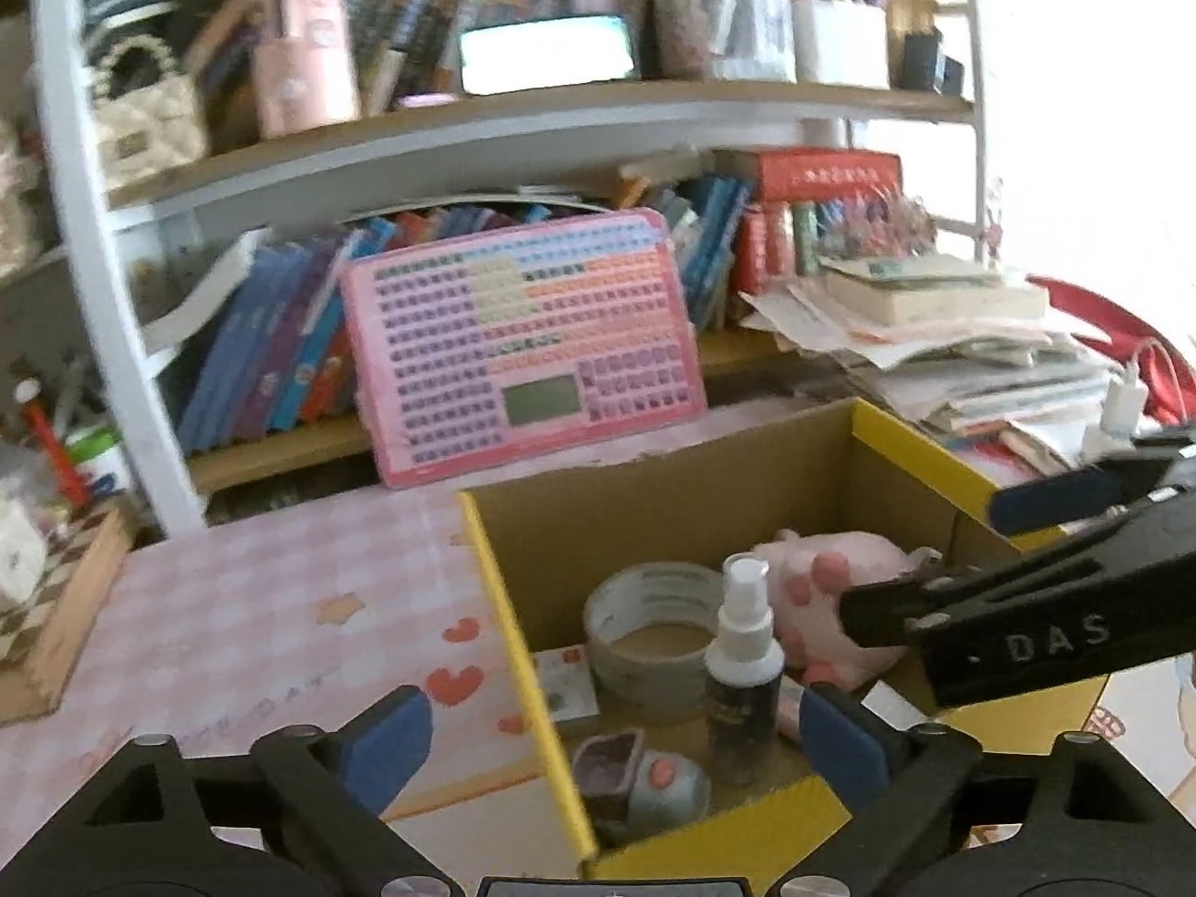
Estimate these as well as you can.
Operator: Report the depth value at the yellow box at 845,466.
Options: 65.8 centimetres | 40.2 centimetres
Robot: 40.2 centimetres
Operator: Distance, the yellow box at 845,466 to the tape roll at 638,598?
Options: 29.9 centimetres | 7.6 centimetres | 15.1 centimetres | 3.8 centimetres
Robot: 15.1 centimetres
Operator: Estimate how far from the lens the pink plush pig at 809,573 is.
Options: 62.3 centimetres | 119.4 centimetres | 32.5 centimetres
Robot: 32.5 centimetres
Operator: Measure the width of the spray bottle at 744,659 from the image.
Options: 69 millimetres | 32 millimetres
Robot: 32 millimetres
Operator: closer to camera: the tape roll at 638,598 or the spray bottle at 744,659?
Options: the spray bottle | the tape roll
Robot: the spray bottle
